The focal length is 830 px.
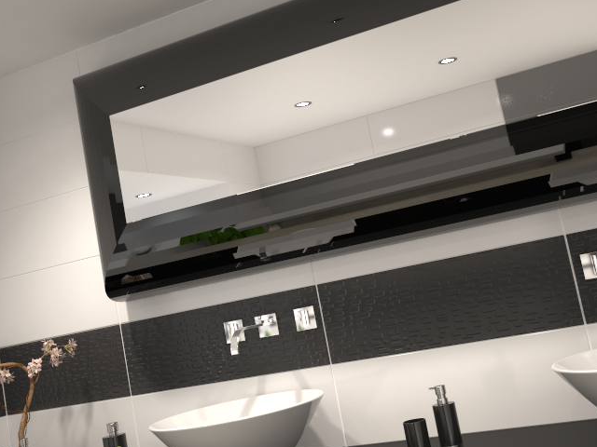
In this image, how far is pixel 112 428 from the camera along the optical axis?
2.87 metres

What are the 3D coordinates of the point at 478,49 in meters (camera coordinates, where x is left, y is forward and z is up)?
(-0.52, 2.37, 0.51)

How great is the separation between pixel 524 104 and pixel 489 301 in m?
0.66

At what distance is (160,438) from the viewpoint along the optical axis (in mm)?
2519

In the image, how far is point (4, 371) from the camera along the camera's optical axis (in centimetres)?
308

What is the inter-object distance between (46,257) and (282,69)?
4.57 ft

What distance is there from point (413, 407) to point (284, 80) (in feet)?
3.76

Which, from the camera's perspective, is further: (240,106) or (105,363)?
(105,363)

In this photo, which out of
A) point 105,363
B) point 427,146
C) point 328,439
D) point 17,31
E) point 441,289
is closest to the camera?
point 427,146

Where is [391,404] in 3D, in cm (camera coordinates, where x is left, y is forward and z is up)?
(-31, 276, -60)

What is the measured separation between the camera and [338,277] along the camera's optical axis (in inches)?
112

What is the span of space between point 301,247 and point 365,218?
0.26 meters

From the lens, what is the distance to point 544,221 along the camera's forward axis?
254 cm

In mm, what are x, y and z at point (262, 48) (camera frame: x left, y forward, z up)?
(118, 2695, 573)

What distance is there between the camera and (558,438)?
2.32 m

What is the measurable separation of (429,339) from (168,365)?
3.38 ft

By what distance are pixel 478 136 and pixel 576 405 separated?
87 centimetres

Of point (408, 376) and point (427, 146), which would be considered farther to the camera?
point (408, 376)

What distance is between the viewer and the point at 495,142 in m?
2.36

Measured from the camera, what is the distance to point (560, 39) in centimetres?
227

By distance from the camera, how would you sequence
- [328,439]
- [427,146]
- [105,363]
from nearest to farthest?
[427,146] < [328,439] < [105,363]

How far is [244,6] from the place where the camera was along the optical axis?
9.90 ft

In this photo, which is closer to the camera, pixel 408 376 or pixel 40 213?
pixel 408 376
